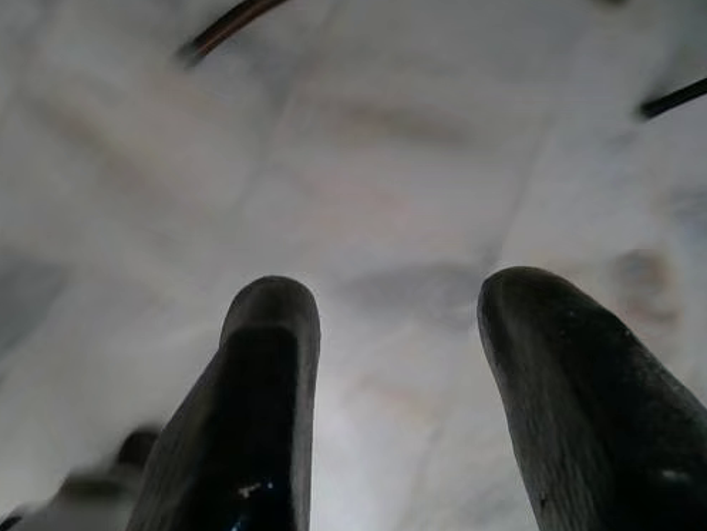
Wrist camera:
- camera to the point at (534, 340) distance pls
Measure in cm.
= 7.8
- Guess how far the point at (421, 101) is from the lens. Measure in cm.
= 78.9
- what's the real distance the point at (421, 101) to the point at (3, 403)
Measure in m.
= 0.619
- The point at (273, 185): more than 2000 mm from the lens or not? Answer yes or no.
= no
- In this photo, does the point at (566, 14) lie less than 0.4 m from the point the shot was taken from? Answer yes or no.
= no
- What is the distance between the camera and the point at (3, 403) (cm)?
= 56.4
